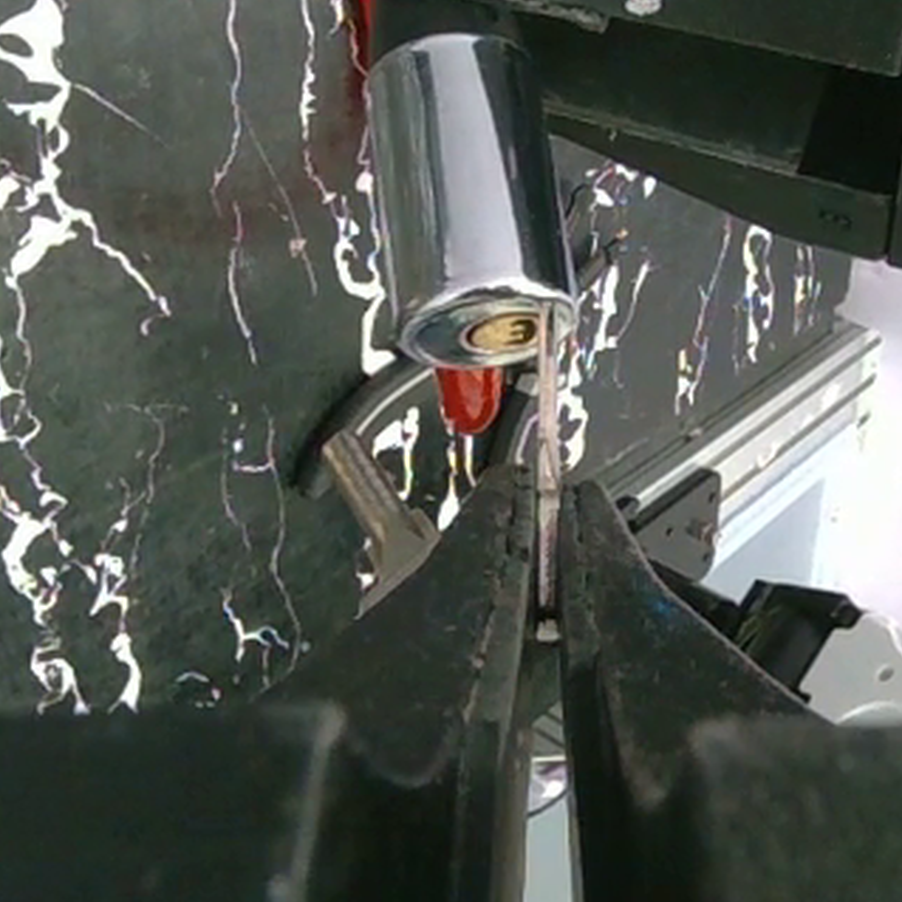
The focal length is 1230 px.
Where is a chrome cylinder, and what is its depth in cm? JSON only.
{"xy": [482, 272], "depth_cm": 15.1}
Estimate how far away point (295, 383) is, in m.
0.402
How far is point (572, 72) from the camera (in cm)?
18.6
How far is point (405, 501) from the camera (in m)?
0.468
